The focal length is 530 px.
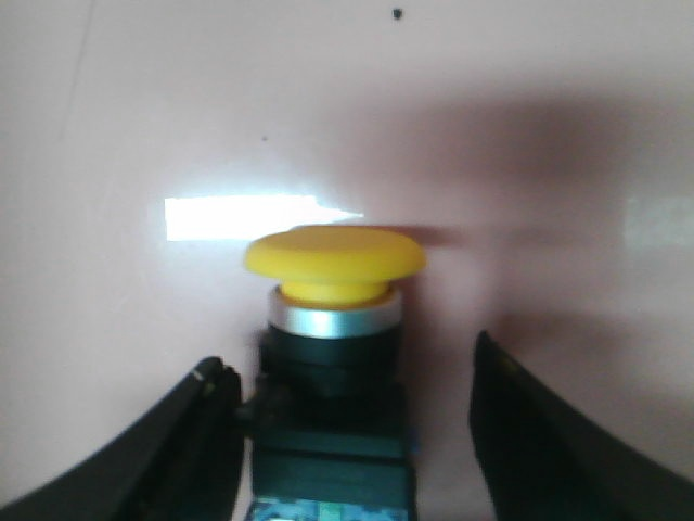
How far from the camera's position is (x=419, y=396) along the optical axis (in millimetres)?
142

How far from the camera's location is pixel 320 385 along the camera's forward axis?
10.9 centimetres

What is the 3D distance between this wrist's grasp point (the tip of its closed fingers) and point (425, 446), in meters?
0.04

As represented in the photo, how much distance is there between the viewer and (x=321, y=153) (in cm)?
13.7

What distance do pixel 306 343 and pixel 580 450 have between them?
5.2 centimetres

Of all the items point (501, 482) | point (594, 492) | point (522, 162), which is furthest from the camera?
point (522, 162)

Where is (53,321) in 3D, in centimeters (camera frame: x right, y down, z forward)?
(-8.0, 2.0, 14.9)

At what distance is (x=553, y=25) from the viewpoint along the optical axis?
129 mm

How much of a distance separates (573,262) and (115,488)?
112 mm

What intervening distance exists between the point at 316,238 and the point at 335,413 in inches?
1.46

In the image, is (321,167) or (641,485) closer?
(641,485)

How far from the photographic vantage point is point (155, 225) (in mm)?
143

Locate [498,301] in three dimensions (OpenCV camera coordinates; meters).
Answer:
(0.040, 0.014, 0.137)

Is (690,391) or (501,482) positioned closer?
(501,482)

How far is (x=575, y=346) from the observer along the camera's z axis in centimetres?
13.7

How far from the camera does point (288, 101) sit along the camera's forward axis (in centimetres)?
13.7

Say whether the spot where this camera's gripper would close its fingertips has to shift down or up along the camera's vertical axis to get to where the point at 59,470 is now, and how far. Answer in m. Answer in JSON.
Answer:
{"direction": "down", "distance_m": 0.031}

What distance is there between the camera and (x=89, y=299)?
147 mm

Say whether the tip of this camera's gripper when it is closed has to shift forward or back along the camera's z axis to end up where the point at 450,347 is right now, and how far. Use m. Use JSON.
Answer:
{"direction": "forward", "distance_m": 0.023}

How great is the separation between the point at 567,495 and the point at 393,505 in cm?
4.9

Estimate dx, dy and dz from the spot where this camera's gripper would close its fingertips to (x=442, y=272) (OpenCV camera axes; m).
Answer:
(0.023, -0.025, 0.021)

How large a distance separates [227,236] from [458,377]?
0.07m

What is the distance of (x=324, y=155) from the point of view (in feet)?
0.45

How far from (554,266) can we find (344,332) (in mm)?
62

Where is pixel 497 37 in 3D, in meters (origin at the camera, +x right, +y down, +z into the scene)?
(0.037, -0.051, 0.131)

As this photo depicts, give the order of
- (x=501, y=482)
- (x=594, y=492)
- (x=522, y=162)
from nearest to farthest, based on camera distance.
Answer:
1. (x=594, y=492)
2. (x=501, y=482)
3. (x=522, y=162)

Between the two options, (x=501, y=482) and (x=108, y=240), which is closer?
(x=501, y=482)
